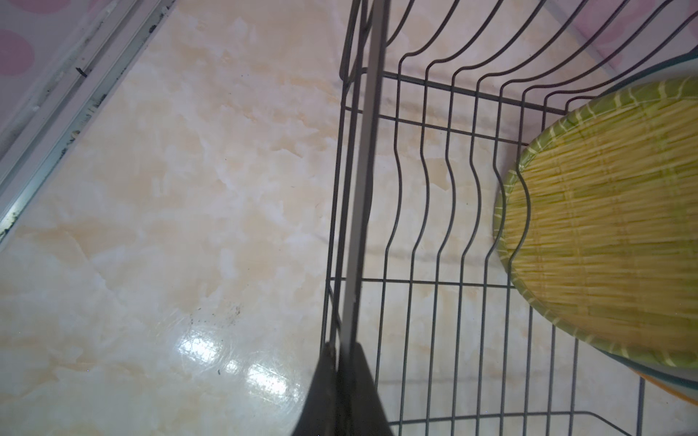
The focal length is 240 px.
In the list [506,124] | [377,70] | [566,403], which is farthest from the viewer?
[566,403]

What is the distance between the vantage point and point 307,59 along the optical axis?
0.722 ft

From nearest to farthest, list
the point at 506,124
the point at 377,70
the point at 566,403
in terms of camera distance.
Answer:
the point at 377,70 → the point at 506,124 → the point at 566,403

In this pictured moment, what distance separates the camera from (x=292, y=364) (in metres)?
0.22

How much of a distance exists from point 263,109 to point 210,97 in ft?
0.14

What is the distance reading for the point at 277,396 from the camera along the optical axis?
0.22 meters

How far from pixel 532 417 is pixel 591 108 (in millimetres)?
297

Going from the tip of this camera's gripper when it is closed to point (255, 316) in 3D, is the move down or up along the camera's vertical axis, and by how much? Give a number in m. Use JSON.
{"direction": "down", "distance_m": 0.031}

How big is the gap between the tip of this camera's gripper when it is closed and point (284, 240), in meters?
0.14

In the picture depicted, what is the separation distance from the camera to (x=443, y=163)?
0.790 feet

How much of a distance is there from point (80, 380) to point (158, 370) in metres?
0.06

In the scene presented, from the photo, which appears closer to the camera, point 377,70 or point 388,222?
point 377,70

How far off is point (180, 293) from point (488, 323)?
0.30 metres

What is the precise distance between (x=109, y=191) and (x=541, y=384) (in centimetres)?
45.7

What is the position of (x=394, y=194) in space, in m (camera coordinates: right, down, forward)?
(0.053, -0.021, 0.236)

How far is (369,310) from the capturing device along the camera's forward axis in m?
0.23

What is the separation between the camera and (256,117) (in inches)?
8.39

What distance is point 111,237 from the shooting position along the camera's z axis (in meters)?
0.19

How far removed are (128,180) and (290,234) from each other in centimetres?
13.5

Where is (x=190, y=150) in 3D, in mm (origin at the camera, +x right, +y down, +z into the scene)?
(-125, -53, 204)

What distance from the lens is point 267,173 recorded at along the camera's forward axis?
21.6cm

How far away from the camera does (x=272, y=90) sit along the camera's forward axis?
21.5cm

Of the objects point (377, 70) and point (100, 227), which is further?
point (100, 227)

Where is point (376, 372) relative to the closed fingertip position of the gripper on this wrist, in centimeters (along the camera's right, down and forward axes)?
(3.6, 9.0, 14.3)

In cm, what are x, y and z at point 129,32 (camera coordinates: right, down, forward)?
(-18.6, -15.4, 21.6)

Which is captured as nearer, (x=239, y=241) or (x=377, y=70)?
(x=377, y=70)

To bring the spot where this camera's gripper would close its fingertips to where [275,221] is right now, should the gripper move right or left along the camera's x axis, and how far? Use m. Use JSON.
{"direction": "left", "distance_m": 0.056}
